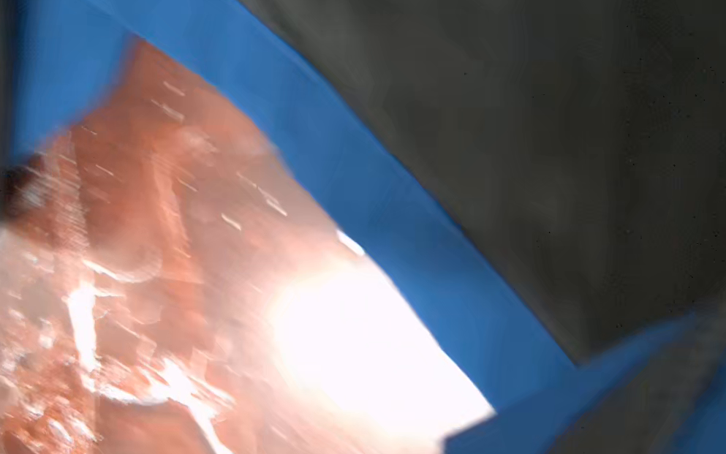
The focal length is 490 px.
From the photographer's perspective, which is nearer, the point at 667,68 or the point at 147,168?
the point at 667,68

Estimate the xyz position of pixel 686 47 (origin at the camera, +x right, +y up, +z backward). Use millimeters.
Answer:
(62, 33, -119)

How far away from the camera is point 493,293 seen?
0.466 feet

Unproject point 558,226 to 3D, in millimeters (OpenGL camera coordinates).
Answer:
(45, -1, -134)

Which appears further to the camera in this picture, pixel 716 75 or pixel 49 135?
pixel 49 135

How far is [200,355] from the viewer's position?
0.184 m

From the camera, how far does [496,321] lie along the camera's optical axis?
14.3 centimetres

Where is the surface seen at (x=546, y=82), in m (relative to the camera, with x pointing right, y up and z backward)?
(0.040, 0.030, -0.128)

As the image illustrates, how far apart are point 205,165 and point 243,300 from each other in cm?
4.7

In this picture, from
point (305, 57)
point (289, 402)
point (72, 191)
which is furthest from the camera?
point (72, 191)

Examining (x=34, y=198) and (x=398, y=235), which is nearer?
(x=398, y=235)

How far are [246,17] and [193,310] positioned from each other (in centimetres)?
10.0

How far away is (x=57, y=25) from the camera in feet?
0.508

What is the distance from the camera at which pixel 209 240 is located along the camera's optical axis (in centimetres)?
17.3

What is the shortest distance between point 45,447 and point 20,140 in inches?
6.70

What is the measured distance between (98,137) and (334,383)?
128mm

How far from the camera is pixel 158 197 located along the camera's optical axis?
17.7 cm

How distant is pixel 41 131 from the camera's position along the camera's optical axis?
17.0 cm

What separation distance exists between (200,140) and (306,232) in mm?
49

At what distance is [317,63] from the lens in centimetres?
14.3

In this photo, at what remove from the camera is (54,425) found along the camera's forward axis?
23.1 centimetres

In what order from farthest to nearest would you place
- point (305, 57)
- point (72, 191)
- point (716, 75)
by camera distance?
point (72, 191), point (305, 57), point (716, 75)

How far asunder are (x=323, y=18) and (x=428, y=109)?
0.119 ft
